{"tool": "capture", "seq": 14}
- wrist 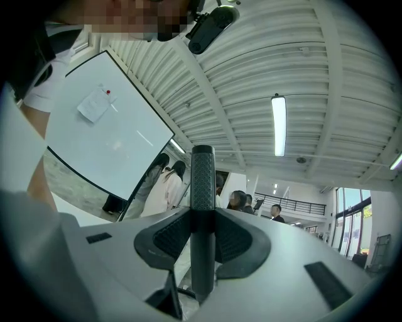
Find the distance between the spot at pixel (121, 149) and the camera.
0.65 m.
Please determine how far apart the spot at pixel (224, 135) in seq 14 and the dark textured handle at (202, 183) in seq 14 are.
2.41 m.
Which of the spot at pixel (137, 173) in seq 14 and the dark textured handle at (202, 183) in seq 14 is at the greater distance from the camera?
The spot at pixel (137, 173) in seq 14.
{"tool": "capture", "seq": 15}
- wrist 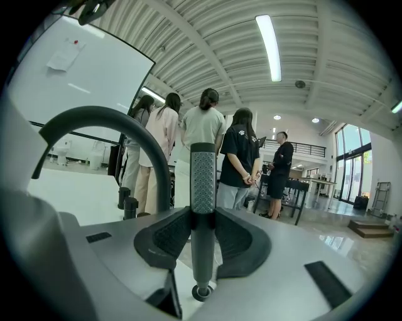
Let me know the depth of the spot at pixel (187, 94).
2.59 m.
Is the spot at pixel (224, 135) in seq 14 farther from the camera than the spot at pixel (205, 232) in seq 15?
Yes.
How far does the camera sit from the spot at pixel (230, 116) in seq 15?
2.94 m.
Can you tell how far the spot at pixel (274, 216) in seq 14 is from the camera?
1.37 m.
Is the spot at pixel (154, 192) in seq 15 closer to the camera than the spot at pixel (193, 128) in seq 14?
Yes.
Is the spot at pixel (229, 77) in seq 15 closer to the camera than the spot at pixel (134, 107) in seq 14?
No.
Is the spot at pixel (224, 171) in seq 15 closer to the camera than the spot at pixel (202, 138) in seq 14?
Yes.
